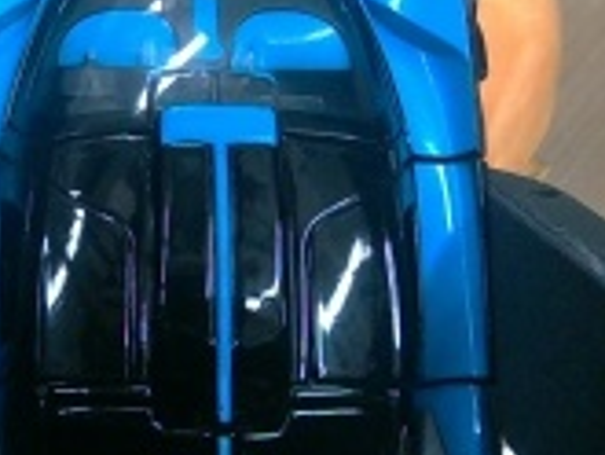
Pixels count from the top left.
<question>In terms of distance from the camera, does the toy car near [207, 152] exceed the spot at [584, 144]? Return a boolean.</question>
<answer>False</answer>
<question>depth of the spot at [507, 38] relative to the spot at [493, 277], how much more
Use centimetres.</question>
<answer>13.9 cm</answer>
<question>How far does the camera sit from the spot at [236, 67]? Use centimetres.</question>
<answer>7.7 cm</answer>
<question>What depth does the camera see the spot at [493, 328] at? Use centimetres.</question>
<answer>8.7 cm</answer>
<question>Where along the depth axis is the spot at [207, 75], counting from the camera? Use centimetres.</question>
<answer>7.6 cm</answer>
